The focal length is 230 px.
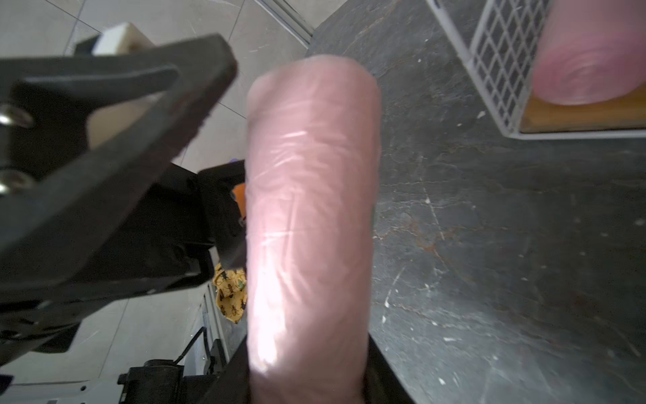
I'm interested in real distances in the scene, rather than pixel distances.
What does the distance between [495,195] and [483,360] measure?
3.99 inches

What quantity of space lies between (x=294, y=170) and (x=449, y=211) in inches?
6.67

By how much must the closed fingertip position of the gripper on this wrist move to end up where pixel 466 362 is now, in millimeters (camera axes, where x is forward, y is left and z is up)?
(51, -100, -46)

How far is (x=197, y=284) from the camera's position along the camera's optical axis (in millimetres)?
139

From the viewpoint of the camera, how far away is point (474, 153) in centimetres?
18.1

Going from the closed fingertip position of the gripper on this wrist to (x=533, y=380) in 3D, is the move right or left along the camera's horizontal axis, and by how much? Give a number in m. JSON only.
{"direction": "right", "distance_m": 0.120}

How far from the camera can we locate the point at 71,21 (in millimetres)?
444

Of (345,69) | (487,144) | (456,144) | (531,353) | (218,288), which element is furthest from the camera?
(218,288)

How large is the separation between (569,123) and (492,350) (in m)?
0.135

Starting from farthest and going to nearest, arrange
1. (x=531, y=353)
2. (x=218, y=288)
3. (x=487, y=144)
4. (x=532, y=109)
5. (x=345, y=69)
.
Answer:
1. (x=218, y=288)
2. (x=487, y=144)
3. (x=532, y=109)
4. (x=531, y=353)
5. (x=345, y=69)

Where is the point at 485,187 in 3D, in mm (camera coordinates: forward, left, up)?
(167, -130, 10)

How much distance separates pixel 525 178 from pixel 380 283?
0.433ft

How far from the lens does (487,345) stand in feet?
0.462

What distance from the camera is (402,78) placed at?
27.3 cm

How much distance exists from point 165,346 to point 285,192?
2.606 feet

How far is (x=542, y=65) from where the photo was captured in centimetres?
12.0

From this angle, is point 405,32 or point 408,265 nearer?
point 408,265

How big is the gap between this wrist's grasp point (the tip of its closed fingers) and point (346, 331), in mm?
36

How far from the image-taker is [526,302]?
13.3 cm

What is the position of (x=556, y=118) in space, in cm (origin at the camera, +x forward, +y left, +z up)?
(13.8, -15.0, 4.8)

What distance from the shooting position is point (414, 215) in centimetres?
20.7

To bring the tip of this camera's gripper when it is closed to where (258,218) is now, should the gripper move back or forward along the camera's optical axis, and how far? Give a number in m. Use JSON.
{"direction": "back", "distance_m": 0.028}

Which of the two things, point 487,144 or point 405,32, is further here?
point 405,32

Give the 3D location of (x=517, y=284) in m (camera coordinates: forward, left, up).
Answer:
(0.138, -0.127, -0.047)

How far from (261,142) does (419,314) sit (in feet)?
0.588

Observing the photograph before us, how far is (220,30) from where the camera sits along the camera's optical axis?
1.874 ft

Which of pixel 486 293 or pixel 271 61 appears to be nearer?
pixel 486 293
